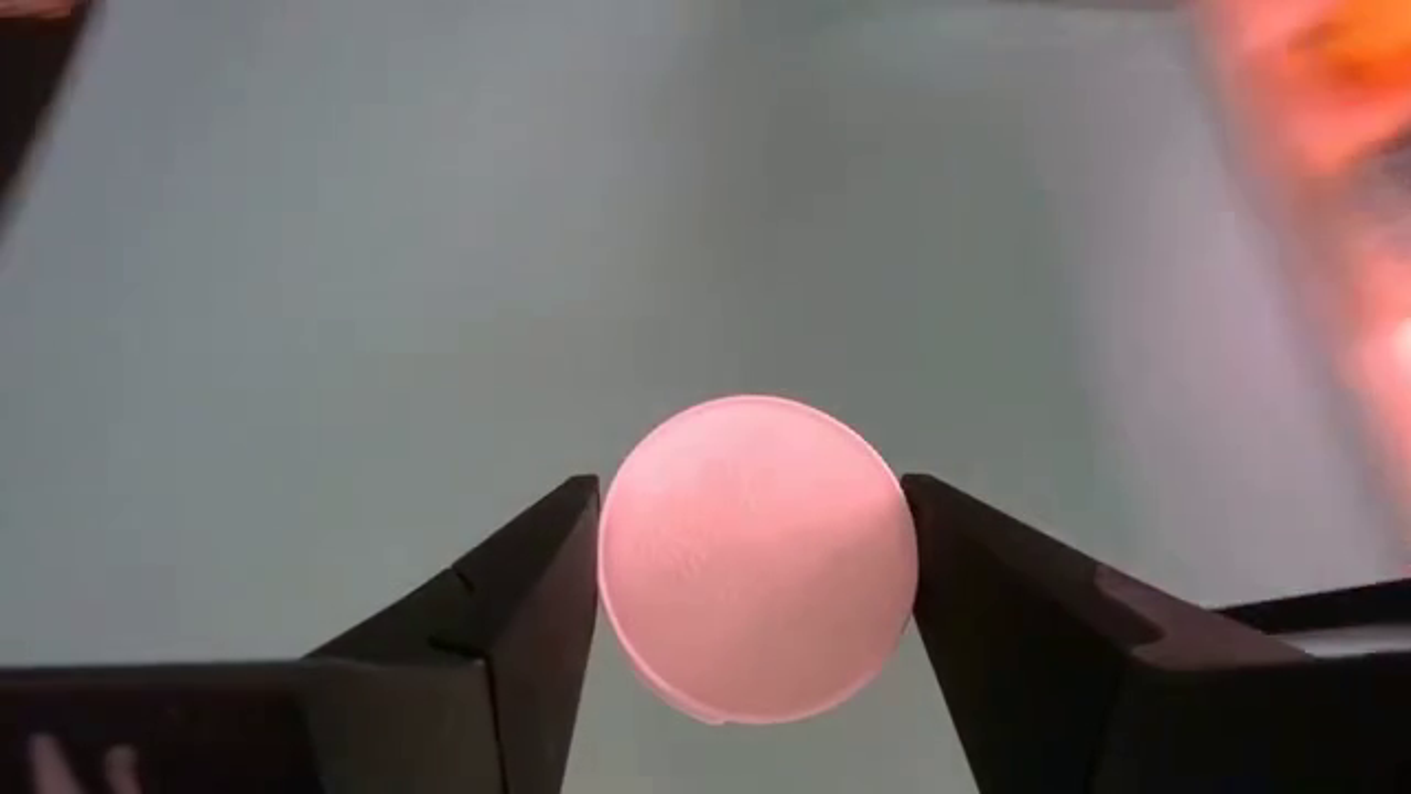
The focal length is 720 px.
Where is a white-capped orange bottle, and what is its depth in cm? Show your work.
Location: (757, 585)
Endpoints: (758, 395), (758, 722)
Size in the image = 722 - 395 = 327 px
Real size ≈ 4.4 cm
Distance from the camera = focal length · real size / size in the image = 720 · 4.4 / 327 = 9.7 cm
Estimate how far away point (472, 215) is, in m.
0.346
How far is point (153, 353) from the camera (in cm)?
30.6
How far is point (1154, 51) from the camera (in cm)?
43.3
